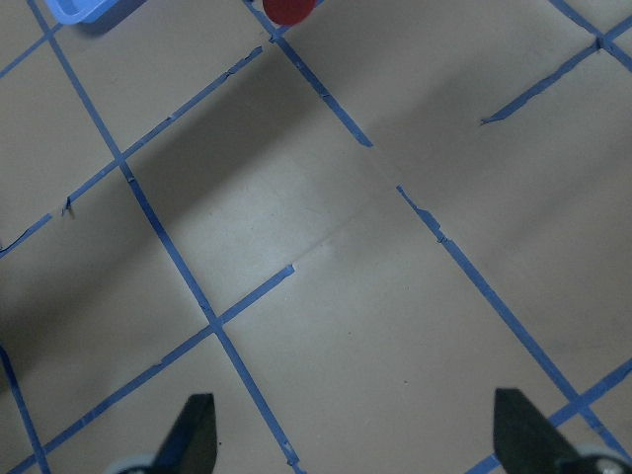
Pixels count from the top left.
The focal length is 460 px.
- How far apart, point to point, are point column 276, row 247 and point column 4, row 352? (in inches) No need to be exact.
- about 14 inches
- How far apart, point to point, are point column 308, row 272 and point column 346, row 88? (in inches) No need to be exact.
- about 8 inches
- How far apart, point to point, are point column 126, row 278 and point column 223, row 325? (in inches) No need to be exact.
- about 5 inches
